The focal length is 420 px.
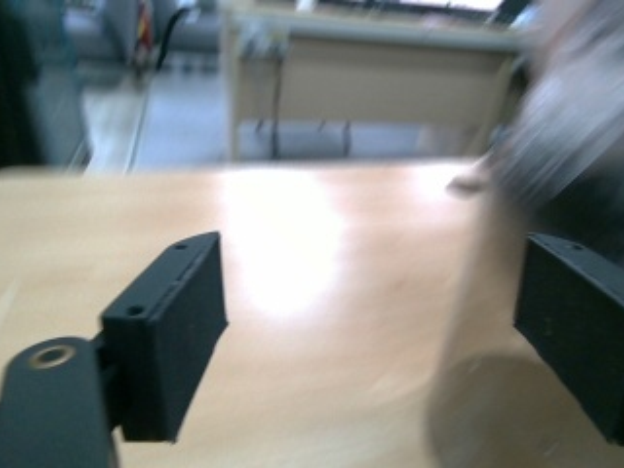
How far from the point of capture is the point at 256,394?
25.9 centimetres

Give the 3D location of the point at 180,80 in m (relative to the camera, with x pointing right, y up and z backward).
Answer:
(-0.986, 1.154, -3.236)

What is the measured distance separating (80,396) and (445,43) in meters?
1.849

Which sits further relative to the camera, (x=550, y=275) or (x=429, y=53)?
(x=429, y=53)

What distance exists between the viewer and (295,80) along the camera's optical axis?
1.576 m

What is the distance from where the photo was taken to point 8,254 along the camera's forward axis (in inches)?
13.82

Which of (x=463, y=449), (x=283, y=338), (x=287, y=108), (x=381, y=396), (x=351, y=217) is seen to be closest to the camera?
(x=463, y=449)

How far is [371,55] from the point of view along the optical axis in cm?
160.1

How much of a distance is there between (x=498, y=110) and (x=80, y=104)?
5.725 feet

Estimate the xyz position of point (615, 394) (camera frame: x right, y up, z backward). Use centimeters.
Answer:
(5.1, -2.7, -6.8)

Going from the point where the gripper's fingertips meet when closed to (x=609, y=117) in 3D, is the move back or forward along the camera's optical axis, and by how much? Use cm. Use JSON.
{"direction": "forward", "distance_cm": 2.5}

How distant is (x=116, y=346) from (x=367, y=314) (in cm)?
27.3

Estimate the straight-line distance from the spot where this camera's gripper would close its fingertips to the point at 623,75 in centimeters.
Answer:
11.4

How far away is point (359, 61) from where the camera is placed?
1.602m

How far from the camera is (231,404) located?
0.252 meters

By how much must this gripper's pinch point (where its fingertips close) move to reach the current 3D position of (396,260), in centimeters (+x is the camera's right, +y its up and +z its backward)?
(6.4, -1.7, -27.9)

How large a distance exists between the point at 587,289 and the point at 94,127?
8.473 feet

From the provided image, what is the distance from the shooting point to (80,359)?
0.062 metres

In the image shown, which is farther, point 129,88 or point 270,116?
point 129,88

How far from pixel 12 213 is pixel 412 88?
1.592 m

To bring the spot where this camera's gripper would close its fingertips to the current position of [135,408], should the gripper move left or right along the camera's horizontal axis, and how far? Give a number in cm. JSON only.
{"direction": "left", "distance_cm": 4.4}

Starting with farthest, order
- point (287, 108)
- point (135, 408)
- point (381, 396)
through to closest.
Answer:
point (287, 108) > point (381, 396) > point (135, 408)

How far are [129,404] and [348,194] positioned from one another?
444 millimetres

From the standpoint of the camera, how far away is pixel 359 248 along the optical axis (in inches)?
15.87

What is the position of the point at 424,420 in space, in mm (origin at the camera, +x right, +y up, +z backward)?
(68, -113, -252)

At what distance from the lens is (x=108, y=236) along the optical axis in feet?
1.259

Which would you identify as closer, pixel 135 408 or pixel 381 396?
pixel 135 408
